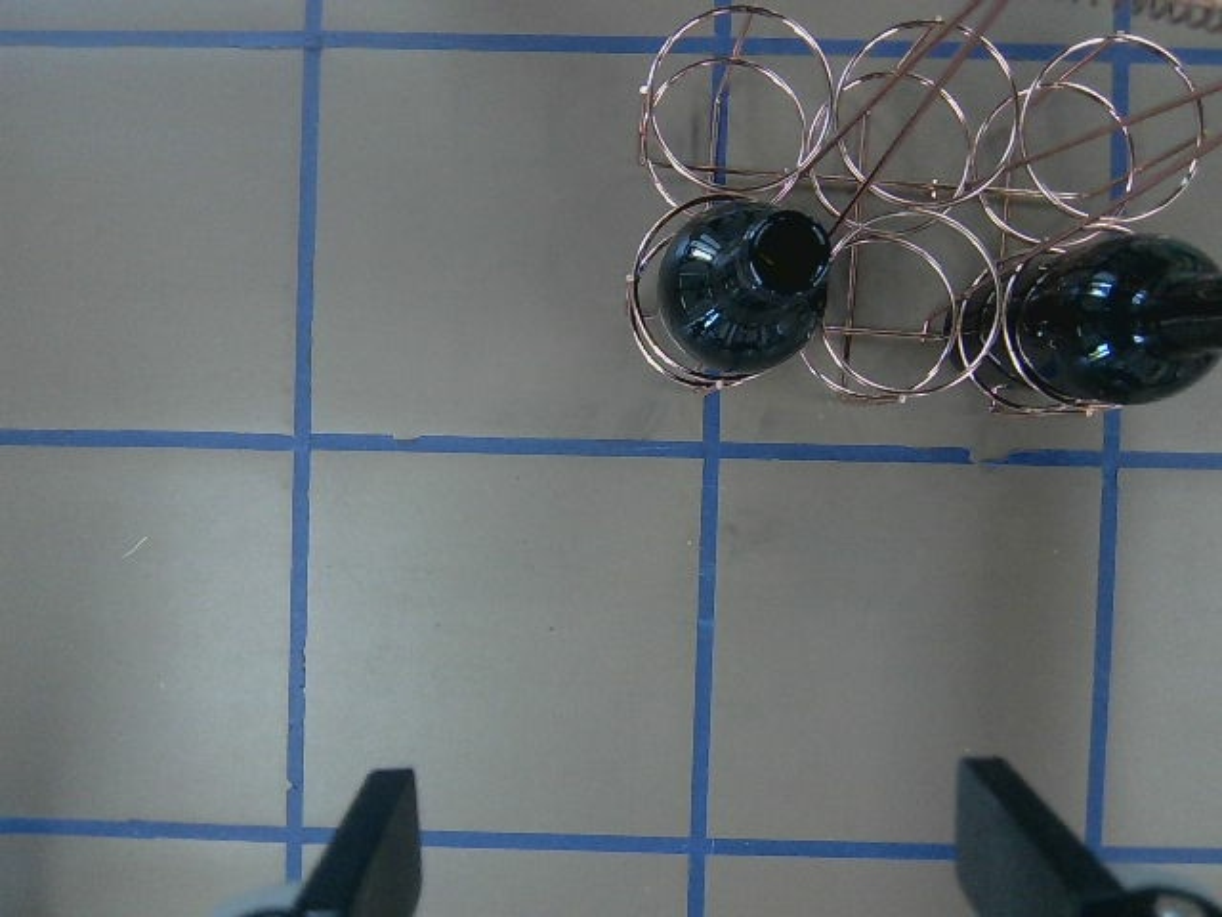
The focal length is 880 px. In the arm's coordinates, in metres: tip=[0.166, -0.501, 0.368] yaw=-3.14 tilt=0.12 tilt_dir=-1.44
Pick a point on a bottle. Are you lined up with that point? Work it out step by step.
Bottle: pixel (745, 268)
Going straight down, the gripper lands at: (648, 574)
Offset right in the image ≈ 0.028 m
Offset up in the image ≈ 0.121 m
Image right, in the arm's axes = (cos(yaw), sin(yaw)) = (cos(-3.14), sin(-3.14)) = (-1.000, -0.002)
Image up, in the arm's axes = (-sin(yaw), cos(yaw)) = (0.002, -1.000)
Move = offset right × image right + offset up × image up = 0.028 × (-1.000, -0.002) + 0.121 × (0.002, -1.000) = (-0.028, -0.121) m
Goal = tip + move = (0.166, -0.501) + (-0.028, -0.121) = (0.138, -0.622) m
Length of the move = √((-0.028)² + (-0.121)²) = 0.124 m
Lined up (within 0.02 m)? 0.124 ≥ 0.02, so no
